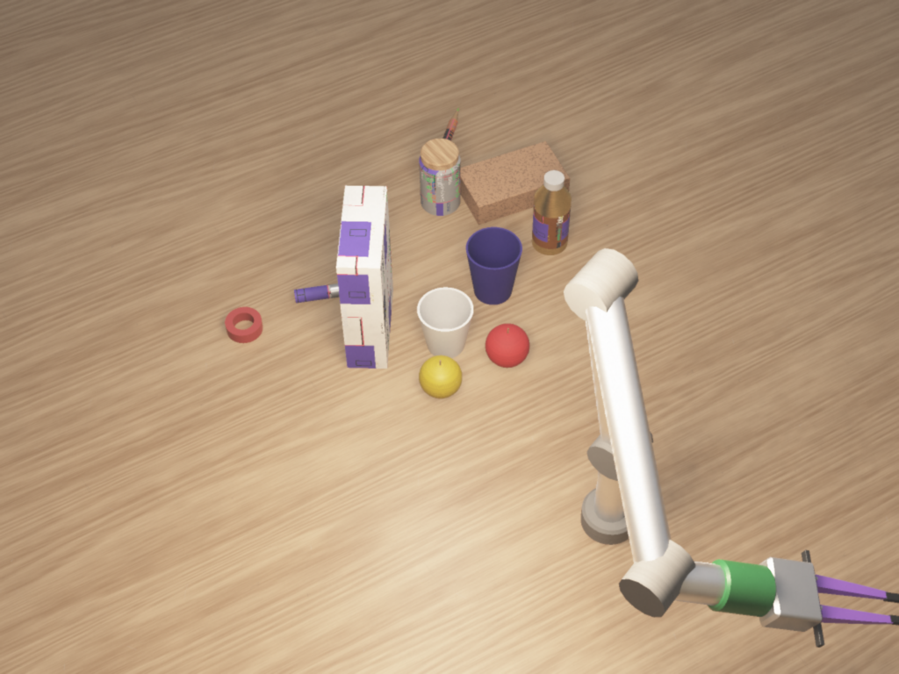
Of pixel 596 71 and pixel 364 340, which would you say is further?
pixel 596 71

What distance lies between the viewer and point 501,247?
2.17 meters

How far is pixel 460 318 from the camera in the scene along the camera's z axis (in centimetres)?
212.9

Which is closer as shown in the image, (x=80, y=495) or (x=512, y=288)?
(x=80, y=495)

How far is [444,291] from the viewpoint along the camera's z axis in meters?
2.10

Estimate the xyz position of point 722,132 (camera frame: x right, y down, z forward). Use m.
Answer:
(0.455, -0.342, 2.410)

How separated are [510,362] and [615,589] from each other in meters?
0.37

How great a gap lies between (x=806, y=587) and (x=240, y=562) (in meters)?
0.75

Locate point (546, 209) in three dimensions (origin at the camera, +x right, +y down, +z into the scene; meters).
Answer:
(0.146, -0.192, 2.168)

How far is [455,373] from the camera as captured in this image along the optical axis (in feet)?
6.72

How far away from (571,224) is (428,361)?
383 millimetres

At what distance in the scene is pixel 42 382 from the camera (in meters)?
2.11

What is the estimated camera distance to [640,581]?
4.964ft

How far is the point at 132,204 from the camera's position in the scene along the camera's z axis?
2320 millimetres

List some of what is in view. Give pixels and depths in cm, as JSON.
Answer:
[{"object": "bottle", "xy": [551, 215], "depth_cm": 217.5}]

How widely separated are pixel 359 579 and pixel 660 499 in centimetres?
51.7

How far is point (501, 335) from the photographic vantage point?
2.08 m

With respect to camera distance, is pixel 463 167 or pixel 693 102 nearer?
pixel 463 167
